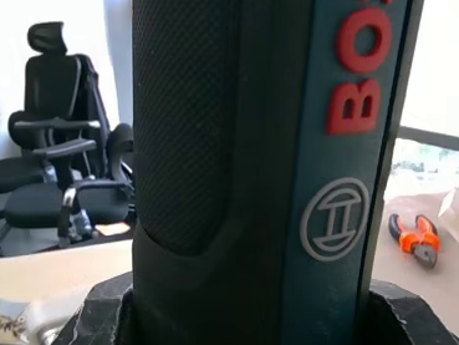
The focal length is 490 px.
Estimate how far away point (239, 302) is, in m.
0.063
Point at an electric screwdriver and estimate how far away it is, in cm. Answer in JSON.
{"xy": [275, 41], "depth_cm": 5.4}
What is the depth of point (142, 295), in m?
0.073
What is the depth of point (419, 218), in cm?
64.3
